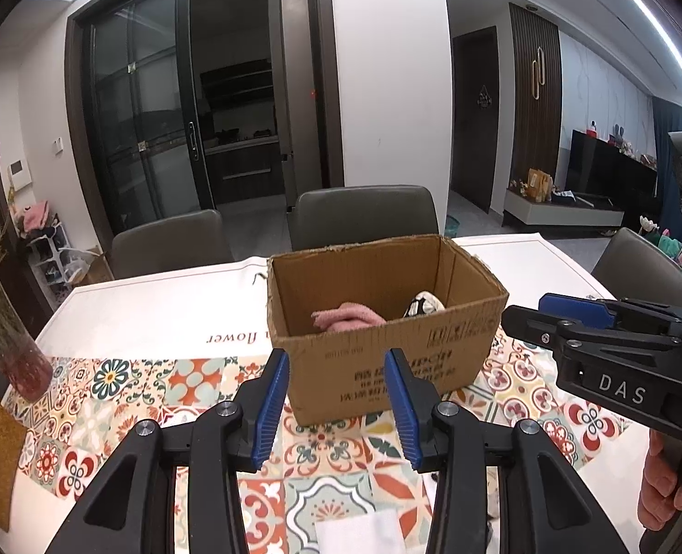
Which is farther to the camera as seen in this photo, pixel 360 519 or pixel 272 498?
pixel 272 498

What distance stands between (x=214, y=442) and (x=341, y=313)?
0.285m

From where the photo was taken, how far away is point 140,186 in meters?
1.309

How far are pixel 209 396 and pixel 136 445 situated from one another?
1.074 ft

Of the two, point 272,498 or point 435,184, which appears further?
point 435,184

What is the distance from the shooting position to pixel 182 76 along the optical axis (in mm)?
1000

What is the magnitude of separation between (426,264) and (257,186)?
3168 mm

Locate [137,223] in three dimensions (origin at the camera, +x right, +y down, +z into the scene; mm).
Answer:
(-1290, -351, 1433)

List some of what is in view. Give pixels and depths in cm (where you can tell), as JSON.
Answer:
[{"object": "pink fuzzy cloth", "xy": [347, 317], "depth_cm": 34.5}, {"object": "white cloth", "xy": [363, 537]}, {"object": "open cardboard box", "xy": [376, 367], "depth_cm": 25.2}]

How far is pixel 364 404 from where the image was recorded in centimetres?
28.9

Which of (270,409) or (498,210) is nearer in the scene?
(270,409)

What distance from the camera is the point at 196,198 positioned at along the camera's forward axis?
4.690 ft

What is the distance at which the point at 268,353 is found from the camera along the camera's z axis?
1.319ft

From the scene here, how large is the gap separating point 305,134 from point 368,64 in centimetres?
52.8

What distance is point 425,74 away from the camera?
1.097 metres

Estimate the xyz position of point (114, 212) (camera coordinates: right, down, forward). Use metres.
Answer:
(-1.444, -0.425, 1.348)

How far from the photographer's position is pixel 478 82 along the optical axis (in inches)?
90.22

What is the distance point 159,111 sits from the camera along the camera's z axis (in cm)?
109.6
